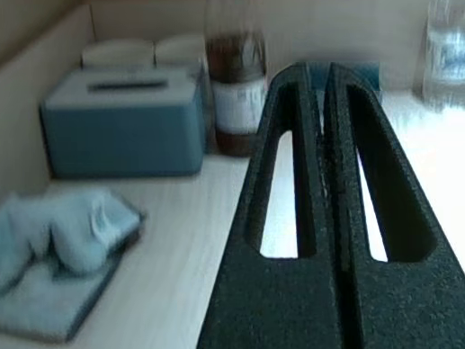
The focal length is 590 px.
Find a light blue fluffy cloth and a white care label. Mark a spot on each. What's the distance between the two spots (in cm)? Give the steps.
Light blue fluffy cloth: pixel (45, 243), depth ≈ 46.4 cm
White care label: pixel (449, 45), depth ≈ 71.8 cm
Gap across the image ≈ 44.1 cm
Depth gap = 71.8 − 46.4 = 25.4 cm
Straight-line distance = √(gap across the image² + depth gap²) = √(44.1² + 25.4²) = 50.9 cm
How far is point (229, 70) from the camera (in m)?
0.613
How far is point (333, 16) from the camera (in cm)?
76.0
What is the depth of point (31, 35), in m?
0.621
